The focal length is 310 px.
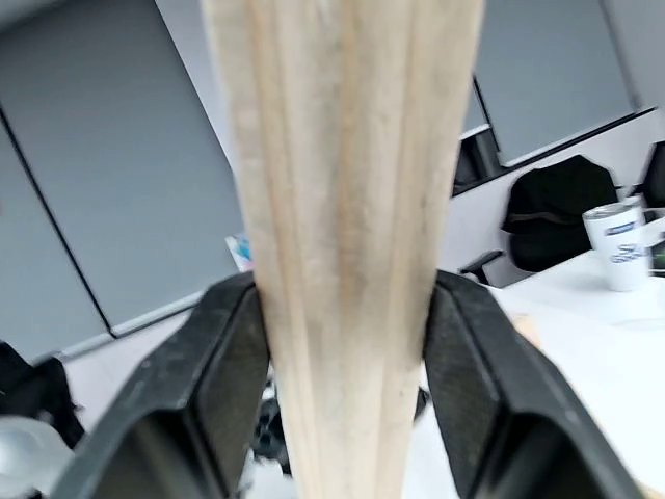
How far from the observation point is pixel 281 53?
2.14 inches

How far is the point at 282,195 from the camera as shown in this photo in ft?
0.212

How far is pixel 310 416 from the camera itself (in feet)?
0.317

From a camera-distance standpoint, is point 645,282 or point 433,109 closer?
point 433,109

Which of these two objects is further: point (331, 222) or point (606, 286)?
point (606, 286)

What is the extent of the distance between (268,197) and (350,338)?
39 mm

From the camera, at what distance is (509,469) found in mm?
55

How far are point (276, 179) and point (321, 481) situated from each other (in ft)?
0.345

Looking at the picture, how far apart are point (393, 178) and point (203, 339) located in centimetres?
4.9

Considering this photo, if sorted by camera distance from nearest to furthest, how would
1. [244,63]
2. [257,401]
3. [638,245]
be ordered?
[244,63]
[257,401]
[638,245]

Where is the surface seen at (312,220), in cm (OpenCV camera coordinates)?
(-0.5, -0.9, 6.5)

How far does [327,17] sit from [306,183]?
2.7cm

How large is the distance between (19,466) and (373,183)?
404mm

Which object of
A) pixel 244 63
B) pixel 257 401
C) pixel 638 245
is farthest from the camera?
pixel 638 245

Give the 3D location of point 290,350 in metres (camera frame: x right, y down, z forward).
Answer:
(-0.013, 0.023, 0.084)

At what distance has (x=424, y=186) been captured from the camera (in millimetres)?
65

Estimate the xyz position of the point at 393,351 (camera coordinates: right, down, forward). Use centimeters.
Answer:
(1.4, 2.3, 8.2)

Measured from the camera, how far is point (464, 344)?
0.062 m

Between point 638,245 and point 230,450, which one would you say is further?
point 638,245

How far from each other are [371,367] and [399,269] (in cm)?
2.9

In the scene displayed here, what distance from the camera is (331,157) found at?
0.198 feet

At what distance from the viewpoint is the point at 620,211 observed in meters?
0.607

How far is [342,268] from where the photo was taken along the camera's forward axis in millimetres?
69
